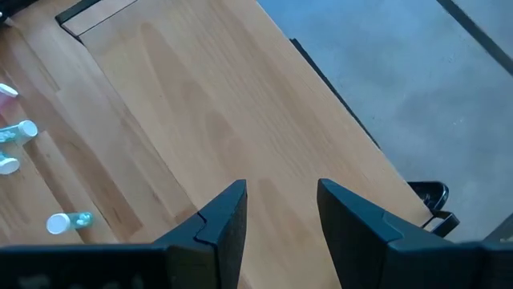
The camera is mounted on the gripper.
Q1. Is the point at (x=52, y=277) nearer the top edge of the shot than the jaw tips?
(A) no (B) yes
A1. (A)

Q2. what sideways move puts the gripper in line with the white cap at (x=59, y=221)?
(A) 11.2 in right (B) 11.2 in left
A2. (B)

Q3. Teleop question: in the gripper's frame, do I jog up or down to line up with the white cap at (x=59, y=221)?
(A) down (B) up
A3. (A)

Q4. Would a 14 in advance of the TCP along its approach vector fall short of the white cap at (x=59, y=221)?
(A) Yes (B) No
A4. (B)

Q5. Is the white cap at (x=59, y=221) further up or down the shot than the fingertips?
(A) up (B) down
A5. (B)

